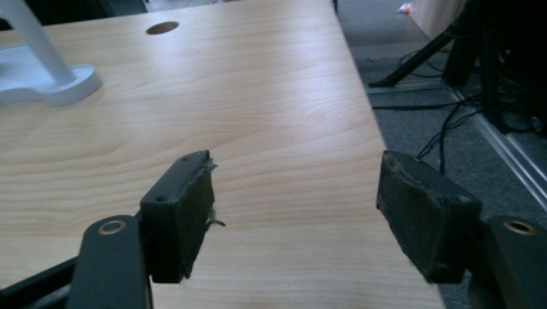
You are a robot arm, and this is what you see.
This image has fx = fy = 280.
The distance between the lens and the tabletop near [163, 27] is 0.419 m.
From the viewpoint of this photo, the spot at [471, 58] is 1.156 m away.
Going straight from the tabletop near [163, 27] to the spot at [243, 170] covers 0.336 m.
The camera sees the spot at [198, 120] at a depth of 0.238 m.
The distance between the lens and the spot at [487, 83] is 1.020 m.
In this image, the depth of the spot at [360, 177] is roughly 0.175 m.
